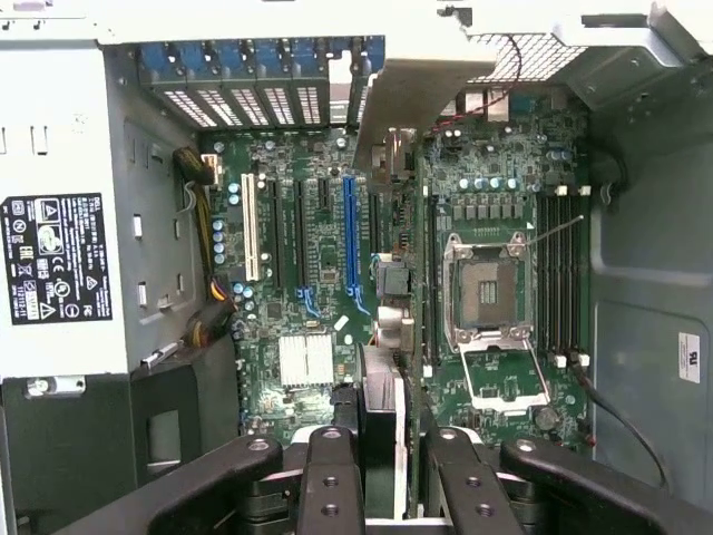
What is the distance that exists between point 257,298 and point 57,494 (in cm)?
18.6

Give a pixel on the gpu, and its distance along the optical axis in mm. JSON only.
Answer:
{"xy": [381, 401], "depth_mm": 120}

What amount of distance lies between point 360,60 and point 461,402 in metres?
0.284

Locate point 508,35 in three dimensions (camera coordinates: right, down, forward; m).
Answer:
(0.078, -0.120, 0.220)

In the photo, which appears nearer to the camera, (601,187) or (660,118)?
(660,118)

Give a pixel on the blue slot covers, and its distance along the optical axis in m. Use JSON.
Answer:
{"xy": [261, 61], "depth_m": 0.244}

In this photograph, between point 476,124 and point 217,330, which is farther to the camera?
point 476,124

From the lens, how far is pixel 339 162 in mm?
365

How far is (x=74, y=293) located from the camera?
220 millimetres

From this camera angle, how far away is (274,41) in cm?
23.8

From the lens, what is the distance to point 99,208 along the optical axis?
21.8cm

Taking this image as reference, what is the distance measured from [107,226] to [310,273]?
17.5cm

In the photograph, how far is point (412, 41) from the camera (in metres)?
0.084

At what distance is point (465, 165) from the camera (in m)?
0.369

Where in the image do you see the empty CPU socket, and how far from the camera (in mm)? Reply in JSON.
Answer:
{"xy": [486, 291], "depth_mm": 375}

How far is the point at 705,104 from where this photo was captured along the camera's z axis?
25.3 centimetres

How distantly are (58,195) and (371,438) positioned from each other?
20.0cm

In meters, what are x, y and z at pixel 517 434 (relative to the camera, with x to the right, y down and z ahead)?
(0.144, 0.143, 0.386)

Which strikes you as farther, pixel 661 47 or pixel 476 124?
pixel 476 124

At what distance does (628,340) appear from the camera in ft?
1.097
